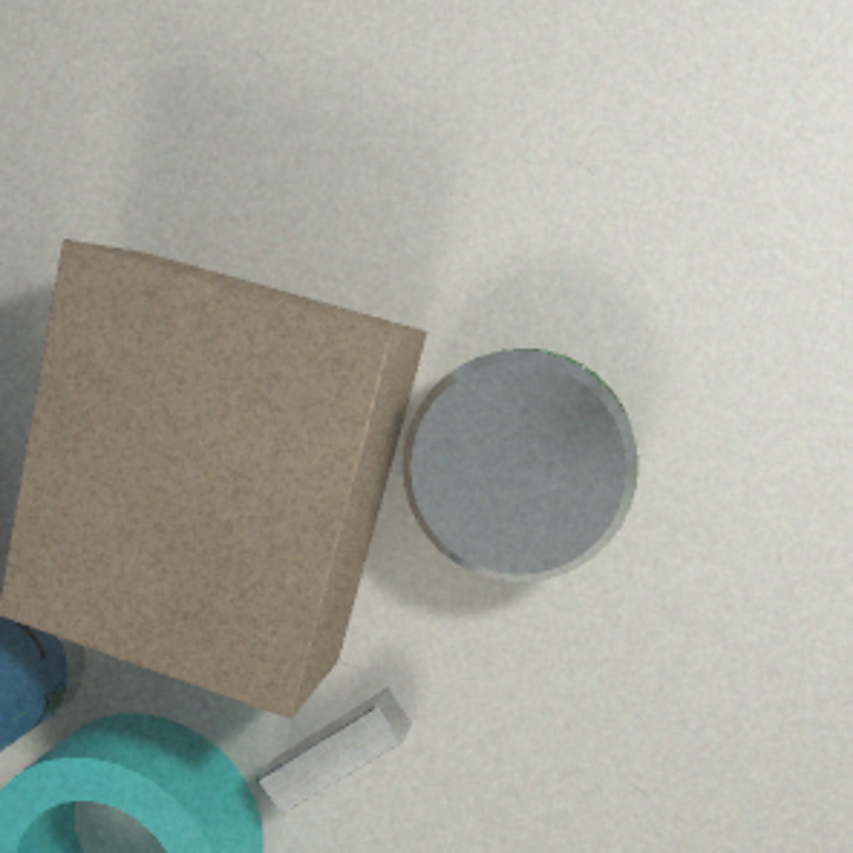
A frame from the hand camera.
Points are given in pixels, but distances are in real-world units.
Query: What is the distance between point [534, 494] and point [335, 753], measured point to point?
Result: approximately 13.8cm
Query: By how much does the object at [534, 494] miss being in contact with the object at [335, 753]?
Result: approximately 7.1cm
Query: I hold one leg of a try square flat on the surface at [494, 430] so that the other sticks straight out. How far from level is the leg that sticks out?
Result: approximately 90 deg
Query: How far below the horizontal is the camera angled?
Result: approximately 78 deg
